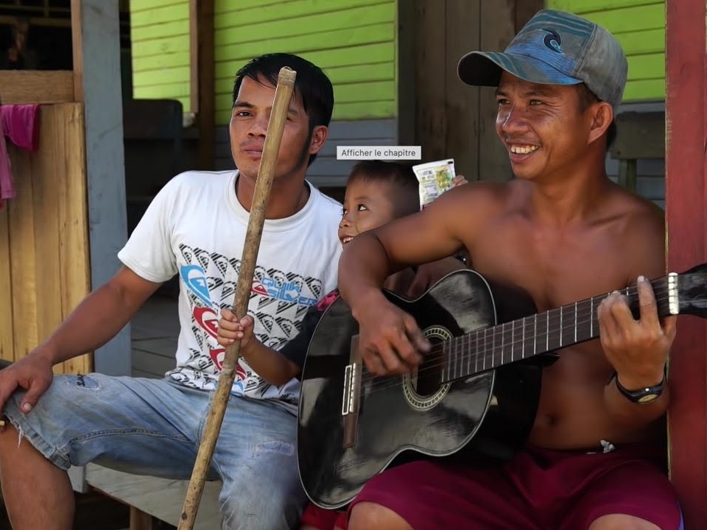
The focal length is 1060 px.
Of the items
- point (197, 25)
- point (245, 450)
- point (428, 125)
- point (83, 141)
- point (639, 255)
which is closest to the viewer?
point (639, 255)

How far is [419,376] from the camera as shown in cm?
252

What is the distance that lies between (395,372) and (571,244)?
50cm

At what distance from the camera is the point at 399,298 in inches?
104

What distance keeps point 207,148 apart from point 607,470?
684 centimetres

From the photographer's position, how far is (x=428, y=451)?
7.69ft

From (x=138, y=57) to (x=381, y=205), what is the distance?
7.39 meters

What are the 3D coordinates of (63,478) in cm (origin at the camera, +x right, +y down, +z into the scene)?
(-77, 57, 284)

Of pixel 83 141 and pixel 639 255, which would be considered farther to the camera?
pixel 83 141

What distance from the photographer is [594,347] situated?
229 centimetres

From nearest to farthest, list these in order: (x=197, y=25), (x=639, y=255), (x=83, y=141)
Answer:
(x=639, y=255), (x=83, y=141), (x=197, y=25)

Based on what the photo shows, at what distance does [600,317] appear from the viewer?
1.90 m

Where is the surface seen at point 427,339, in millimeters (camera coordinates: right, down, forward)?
(174, 176, 2497)

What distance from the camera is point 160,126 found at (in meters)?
8.11

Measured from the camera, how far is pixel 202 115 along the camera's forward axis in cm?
874

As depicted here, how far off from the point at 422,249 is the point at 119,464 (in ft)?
3.45

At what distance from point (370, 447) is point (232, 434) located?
0.46 m

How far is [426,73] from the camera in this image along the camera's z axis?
677cm

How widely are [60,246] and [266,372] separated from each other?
4.82ft

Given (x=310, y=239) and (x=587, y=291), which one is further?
(x=310, y=239)

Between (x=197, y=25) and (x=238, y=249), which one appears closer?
(x=238, y=249)

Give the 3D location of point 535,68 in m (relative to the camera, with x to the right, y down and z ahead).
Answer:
(0.39, -0.42, 2.28)

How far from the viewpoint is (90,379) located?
2994 mm
